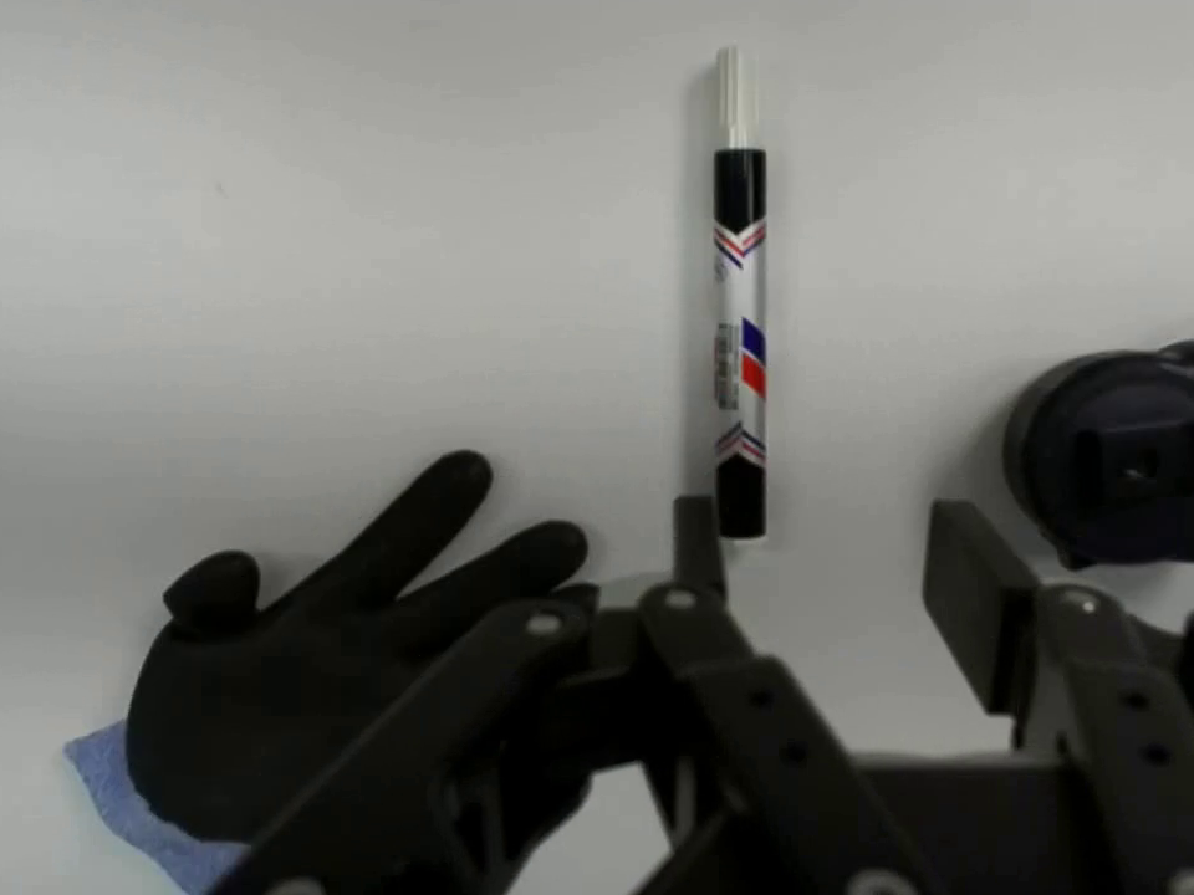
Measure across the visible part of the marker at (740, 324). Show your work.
True size ≈ 14.0 cm
Edges: (740, 57), (740, 540)
Apparent size = 540 − 57 = 483 px
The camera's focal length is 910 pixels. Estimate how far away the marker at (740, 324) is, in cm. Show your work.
Depth = focal length × true size / apparent size = 910 × 14.0 / 483 = 26.4 cm
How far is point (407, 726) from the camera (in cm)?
9.9
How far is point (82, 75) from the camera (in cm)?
27.2
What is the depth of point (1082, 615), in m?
0.12
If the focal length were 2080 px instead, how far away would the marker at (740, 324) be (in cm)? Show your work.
Depth = focal length × true size / apparent size = 2080 × 14.0 / 483 = 60.3 cm
